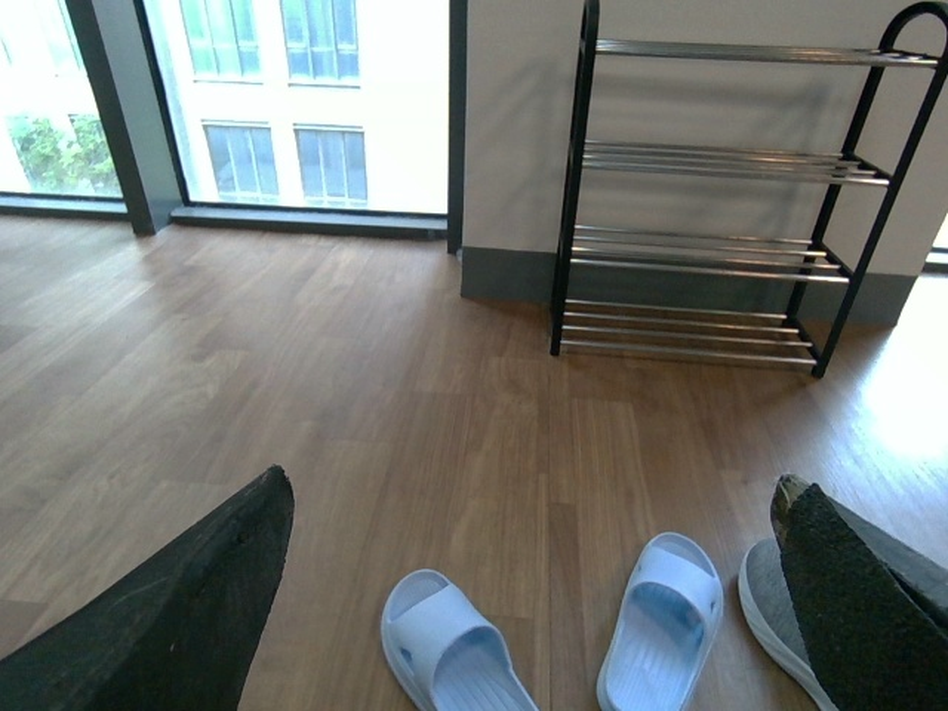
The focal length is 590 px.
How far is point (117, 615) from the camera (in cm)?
6.6
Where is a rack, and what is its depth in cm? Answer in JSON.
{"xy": [624, 329], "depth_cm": 119.5}
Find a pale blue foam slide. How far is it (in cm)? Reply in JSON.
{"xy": [449, 658], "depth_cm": 57.2}
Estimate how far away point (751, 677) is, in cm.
60.3
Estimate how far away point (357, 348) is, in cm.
112.0
